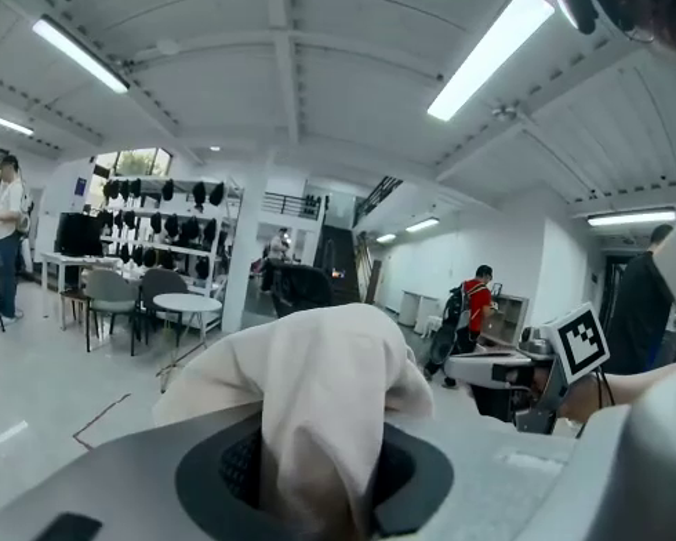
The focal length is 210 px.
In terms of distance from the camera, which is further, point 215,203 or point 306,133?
point 306,133

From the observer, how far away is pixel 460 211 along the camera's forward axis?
3.986 metres

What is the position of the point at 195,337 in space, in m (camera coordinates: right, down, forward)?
(-1.669, 0.770, 2.025)

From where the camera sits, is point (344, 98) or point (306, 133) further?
point (306, 133)

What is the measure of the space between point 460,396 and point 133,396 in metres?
3.123

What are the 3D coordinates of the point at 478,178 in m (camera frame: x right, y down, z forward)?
(2.030, -1.341, 2.696)

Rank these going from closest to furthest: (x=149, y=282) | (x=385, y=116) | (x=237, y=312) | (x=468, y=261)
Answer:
(x=149, y=282) → (x=385, y=116) → (x=237, y=312) → (x=468, y=261)

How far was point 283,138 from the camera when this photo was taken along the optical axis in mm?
2603

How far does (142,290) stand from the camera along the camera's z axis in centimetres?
140.5

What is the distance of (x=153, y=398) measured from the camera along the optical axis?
92.2 cm

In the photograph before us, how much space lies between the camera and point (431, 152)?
8.411 ft

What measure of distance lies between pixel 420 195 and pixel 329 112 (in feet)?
7.120

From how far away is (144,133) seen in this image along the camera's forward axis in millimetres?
2327

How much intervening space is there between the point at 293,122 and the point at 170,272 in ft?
6.967

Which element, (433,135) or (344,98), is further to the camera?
(433,135)

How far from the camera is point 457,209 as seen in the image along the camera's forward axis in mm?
3999

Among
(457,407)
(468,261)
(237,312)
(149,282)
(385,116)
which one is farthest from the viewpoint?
(468,261)

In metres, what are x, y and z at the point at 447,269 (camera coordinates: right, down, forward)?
(2.242, -0.042, 4.104)

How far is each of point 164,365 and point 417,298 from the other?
4638mm

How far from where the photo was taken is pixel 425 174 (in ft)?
9.386

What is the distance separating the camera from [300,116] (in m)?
2.267

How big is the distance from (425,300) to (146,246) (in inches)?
187.50

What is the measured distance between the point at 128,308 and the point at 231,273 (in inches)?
52.40
